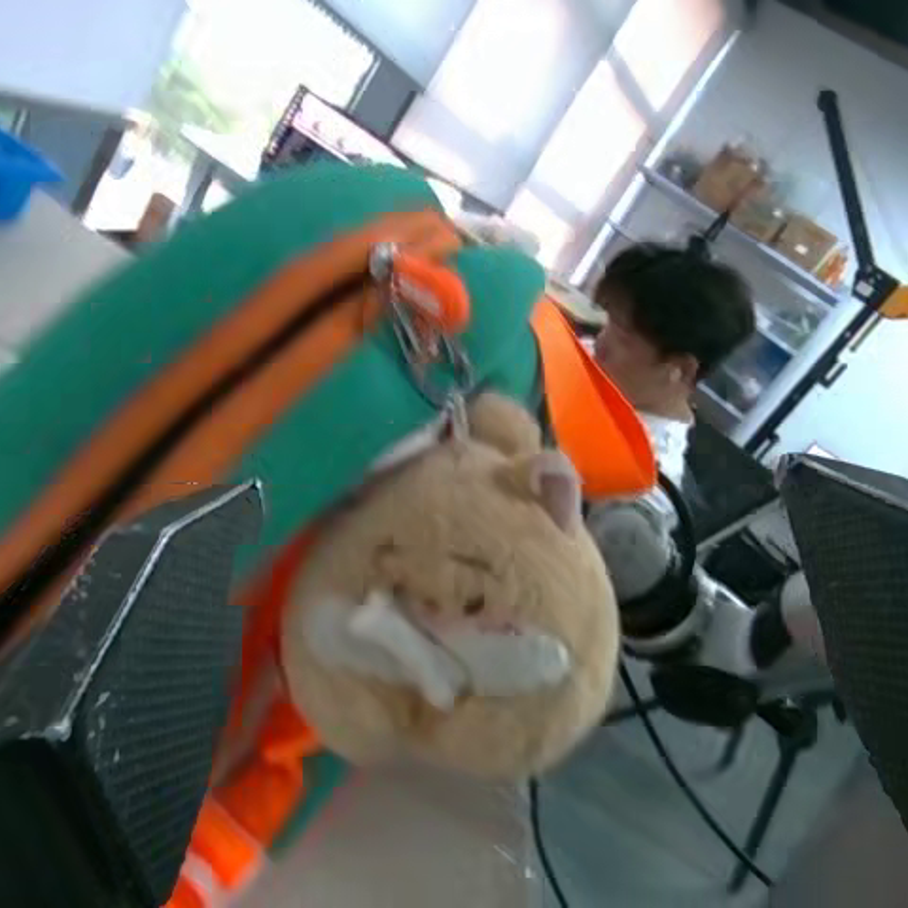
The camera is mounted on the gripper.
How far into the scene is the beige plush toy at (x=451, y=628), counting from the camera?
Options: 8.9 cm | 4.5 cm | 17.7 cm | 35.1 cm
17.7 cm

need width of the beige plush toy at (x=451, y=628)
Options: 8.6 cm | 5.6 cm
8.6 cm

